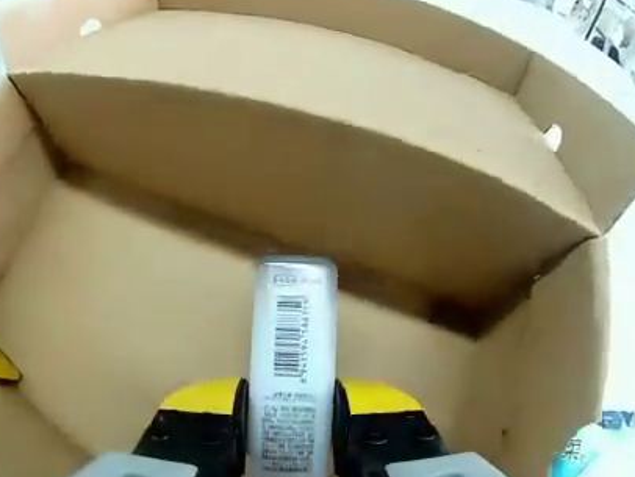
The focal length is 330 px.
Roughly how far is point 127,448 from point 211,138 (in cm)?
15.1

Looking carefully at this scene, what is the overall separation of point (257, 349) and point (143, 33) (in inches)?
7.50

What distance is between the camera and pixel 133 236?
0.553 ft

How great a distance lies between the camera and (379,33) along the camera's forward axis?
0.19m

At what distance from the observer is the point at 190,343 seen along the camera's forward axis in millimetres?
146

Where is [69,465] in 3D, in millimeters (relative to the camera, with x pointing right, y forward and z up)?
(-108, 91, -107)

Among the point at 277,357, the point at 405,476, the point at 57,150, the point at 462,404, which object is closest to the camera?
the point at 405,476

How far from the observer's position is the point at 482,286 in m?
0.14

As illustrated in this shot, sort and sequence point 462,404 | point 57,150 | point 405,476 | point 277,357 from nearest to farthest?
point 405,476 < point 277,357 < point 462,404 < point 57,150

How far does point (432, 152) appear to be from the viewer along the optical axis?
89 mm

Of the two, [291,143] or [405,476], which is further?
[291,143]

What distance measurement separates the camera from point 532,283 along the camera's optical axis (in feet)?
0.39

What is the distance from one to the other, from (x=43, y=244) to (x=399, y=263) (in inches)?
8.51

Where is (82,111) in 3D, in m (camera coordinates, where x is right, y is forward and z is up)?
(-0.115, 0.125, 0.064)

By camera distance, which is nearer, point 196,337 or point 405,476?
point 405,476

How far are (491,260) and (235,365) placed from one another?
122 mm

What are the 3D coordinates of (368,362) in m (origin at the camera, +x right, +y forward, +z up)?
(0.025, 0.149, -0.059)

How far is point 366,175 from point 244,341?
96 millimetres

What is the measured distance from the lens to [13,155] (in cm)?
13.4

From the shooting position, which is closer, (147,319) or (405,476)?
(405,476)

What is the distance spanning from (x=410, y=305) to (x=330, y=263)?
0.240ft

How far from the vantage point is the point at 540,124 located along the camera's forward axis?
153 mm

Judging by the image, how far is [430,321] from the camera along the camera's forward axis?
0.525 feet
